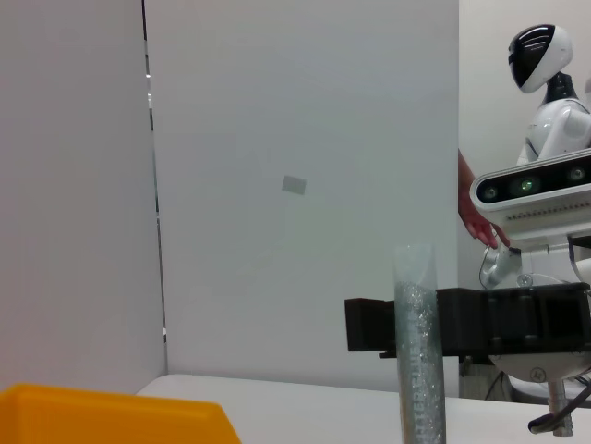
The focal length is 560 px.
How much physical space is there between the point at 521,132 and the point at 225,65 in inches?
73.88

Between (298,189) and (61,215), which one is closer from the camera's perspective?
(61,215)

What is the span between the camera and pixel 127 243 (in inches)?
28.54

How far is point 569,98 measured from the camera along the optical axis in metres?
1.782

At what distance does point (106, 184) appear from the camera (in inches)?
26.81

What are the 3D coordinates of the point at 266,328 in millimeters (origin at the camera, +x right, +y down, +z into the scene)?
(-31, 143, 770)

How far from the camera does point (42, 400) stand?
45.9 cm

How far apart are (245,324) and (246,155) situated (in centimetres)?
23.1

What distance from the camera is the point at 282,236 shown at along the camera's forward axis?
29.43 inches

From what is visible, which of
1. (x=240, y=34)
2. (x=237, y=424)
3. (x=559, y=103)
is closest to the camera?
(x=237, y=424)

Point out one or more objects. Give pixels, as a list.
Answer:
- knife [415,357]

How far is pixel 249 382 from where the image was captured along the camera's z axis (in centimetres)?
76.0

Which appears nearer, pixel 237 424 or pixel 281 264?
pixel 237 424

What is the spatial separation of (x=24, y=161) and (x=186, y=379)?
37.8 centimetres

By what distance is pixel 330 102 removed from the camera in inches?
27.85

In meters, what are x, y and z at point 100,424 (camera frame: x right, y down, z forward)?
(-0.148, 0.156, 0.444)

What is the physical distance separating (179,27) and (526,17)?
196.1cm

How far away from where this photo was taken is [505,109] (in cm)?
230.9
